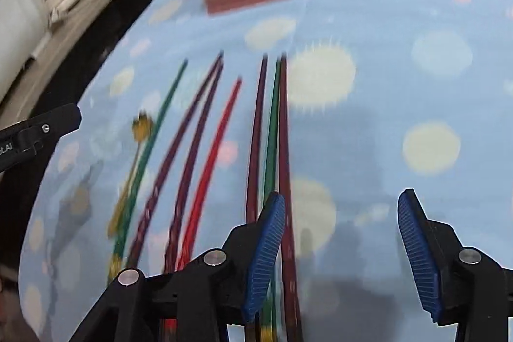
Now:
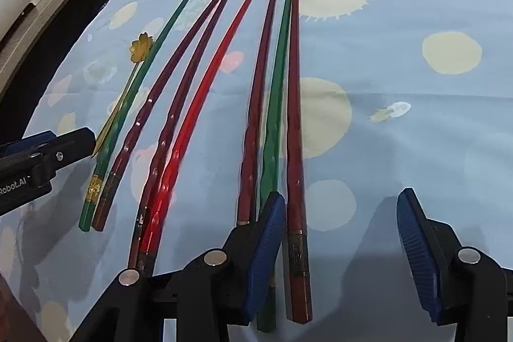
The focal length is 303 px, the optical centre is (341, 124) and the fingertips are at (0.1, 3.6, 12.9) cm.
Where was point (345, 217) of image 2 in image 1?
[333, 307]
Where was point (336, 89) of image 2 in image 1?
[323, 189]
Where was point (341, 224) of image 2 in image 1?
[329, 312]
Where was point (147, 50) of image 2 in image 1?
[147, 132]
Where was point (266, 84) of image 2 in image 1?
[260, 183]
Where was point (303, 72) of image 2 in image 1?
[293, 171]
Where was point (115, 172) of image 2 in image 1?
[132, 257]
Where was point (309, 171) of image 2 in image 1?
[301, 269]
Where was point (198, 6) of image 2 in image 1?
[193, 83]
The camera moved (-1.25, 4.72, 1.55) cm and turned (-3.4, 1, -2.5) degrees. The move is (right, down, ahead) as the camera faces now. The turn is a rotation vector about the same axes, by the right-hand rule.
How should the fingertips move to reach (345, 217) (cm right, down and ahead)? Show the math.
In image 1: (333, 307)
Lens distortion: too large to triangulate
Estimated depth ≈ 12.6 cm
Right of the camera = (x - centre x) · depth / focal length = (345 - 341) · 12.6 / 303 = 0.2 cm
Down from the camera = (y - centre y) · depth / focal length = (217 - 124) · 12.6 / 303 = 3.9 cm
From the fingertips = (right, down, depth) - fingertips = (0.2, 3.9, 12.6) - (0.1, 3.6, 12.9) = (0.1, 0.3, -0.3) cm
If I closed now, would that point be between the fingertips? yes
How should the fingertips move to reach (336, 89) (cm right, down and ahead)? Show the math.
In image 1: (323, 189)
Lens distortion: small
Without the rotation = (323, 189) rotated by (3.4, -1, 2.5) degrees = (316, 170)
Shift in y = 170 - 89 = 81 px
Pixels from centre = 170 - 124 = 46 px
Depth = (focal length · move down - pixels from centre · move ahead) / shift = (303 · 4.72 - 46 · 1.55) / 81 = (1430.16 - 71.3) / 81 = 1358.86 / 81 = 16.8 cm
Right of the camera = (x - centre x) · depth / focal length = (336 - 341) · 16.8 / 303 = -0.3 cm
Down from the camera = (y - centre y) · depth / focal length = (89 - 124) · 16.8 / 303 = -1.9 cm
From the fingertips = (right, down, depth) - fingertips = (-0.3, -1.9, 16.8) - (0.1, 3.6, 12.9) = (-0.4, -5.5, 3.9) cm
If I closed now, would that point be between the fingertips? no
